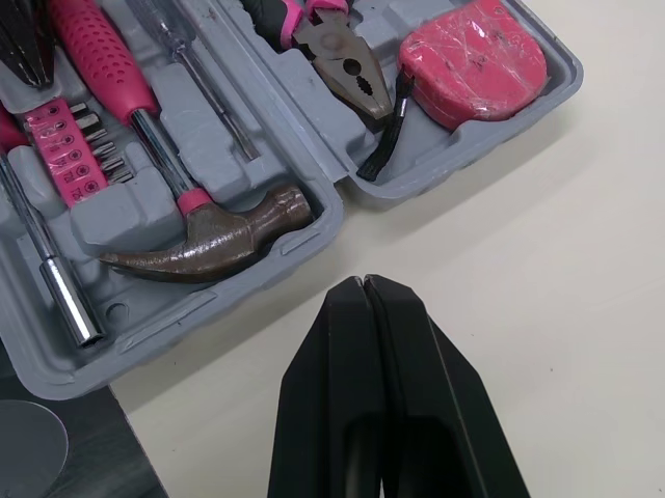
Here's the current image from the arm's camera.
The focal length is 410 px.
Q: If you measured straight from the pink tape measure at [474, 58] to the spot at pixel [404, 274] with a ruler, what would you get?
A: 9.9 centimeters.
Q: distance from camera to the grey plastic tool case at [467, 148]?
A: 16.6 centimeters.
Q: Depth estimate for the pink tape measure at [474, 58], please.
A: 17.4 centimeters.
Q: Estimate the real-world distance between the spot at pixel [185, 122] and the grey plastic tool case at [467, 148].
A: 11.6 centimeters.
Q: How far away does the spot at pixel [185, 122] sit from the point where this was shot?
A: 16.6 centimeters.
